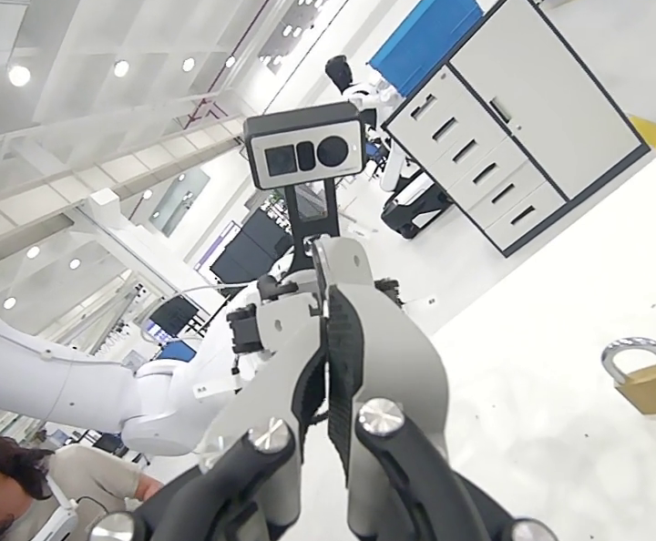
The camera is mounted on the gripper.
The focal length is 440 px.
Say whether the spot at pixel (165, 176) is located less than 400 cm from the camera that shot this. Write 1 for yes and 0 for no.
0
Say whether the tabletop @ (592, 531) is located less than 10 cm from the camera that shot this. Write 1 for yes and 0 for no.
0
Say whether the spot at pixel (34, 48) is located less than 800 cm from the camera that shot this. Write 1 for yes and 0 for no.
1
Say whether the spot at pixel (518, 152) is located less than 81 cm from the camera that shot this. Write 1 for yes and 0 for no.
0
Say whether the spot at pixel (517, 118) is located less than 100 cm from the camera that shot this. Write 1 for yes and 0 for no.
0
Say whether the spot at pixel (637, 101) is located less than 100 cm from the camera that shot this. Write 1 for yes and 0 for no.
0
